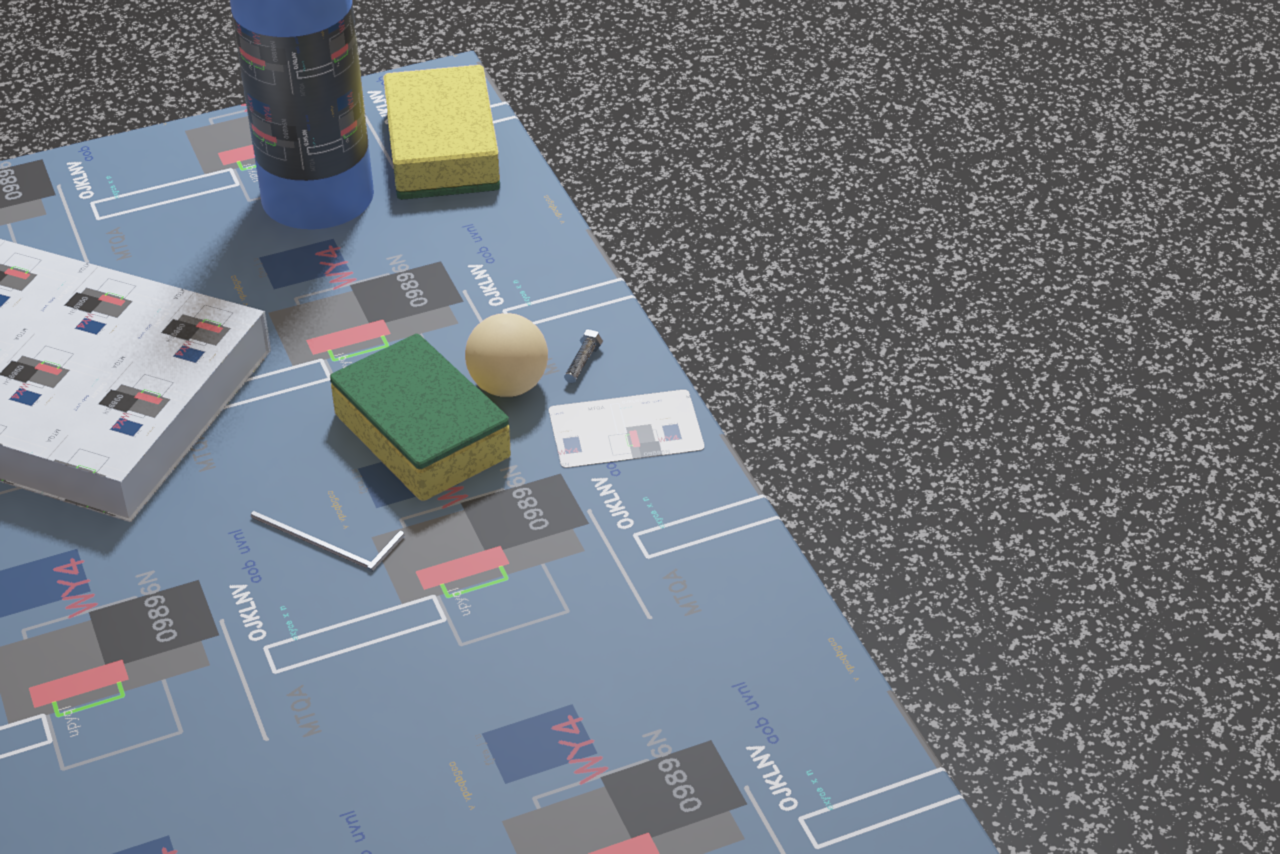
is the hex key at pixel (328, 546) closer than 8 ft to the camera
(Y/N) -> Y
is the sponge at pixel (441, 132) closer than 2.1 ft to the camera
(Y/N) -> N
is the card at pixel (625, 428) closer than 9 ft to the camera
(Y/N) -> Y
is the bolt at pixel (583, 354) closer than 2 ft to the camera
(Y/N) -> N
is point (541, 483) closer than 2 ft to the camera
(Y/N) -> N
is point (397, 428) closer than 6 ft to the camera
(Y/N) -> Y
